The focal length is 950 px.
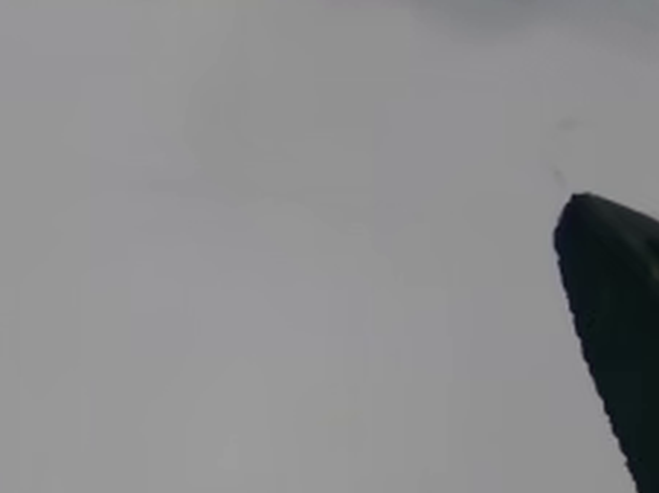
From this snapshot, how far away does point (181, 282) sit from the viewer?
12.31 inches

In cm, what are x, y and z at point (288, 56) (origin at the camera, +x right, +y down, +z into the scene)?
(-2.0, -8.5, 43.1)

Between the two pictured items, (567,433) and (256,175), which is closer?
(567,433)

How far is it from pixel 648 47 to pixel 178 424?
1.081 ft

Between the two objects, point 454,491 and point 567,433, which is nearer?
point 454,491

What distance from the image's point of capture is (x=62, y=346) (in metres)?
0.281

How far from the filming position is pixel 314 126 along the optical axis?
39.6cm

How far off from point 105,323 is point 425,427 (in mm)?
102

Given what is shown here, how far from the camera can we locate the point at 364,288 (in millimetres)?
330

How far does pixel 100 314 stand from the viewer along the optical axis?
295mm

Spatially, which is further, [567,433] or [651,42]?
[651,42]

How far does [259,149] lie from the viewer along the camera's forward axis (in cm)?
37.7

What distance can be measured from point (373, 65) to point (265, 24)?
0.180 ft

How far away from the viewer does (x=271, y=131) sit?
386 mm

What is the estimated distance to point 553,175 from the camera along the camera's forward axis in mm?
399

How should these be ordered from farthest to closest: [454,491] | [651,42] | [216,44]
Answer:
[651,42] → [216,44] → [454,491]

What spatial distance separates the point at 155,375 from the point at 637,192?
21.5 centimetres

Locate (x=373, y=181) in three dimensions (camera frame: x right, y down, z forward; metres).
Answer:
(0.015, -0.025, 0.374)

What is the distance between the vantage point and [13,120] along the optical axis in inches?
14.15

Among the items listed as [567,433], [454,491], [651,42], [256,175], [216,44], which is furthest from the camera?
[651,42]

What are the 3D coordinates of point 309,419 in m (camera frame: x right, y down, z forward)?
(-0.007, 0.051, 0.283)

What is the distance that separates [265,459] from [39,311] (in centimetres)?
8.6

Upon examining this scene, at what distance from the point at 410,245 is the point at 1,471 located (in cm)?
17.0
